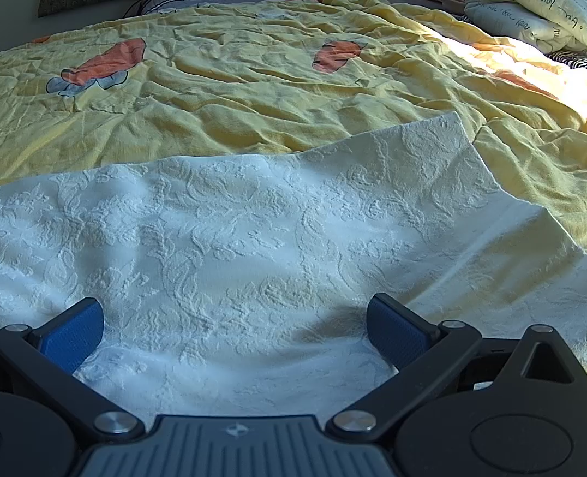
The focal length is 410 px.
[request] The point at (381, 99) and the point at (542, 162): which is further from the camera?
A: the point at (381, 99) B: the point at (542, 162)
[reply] A
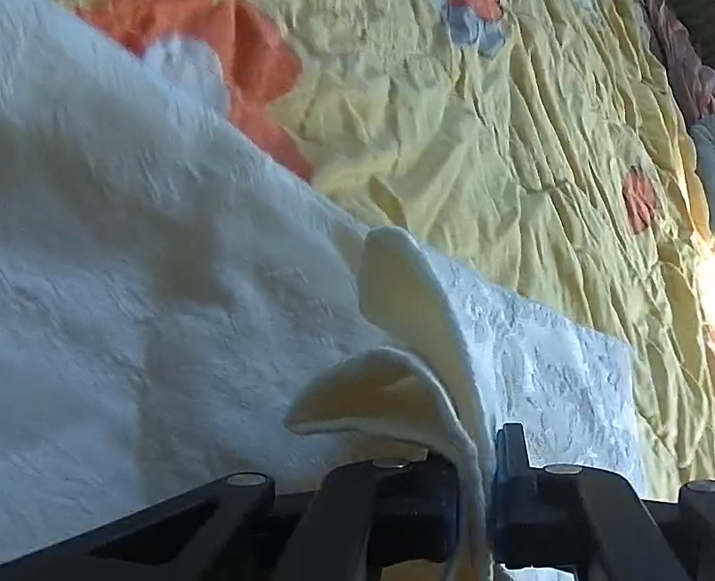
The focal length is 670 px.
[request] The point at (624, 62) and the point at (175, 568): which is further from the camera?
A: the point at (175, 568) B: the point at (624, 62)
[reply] B
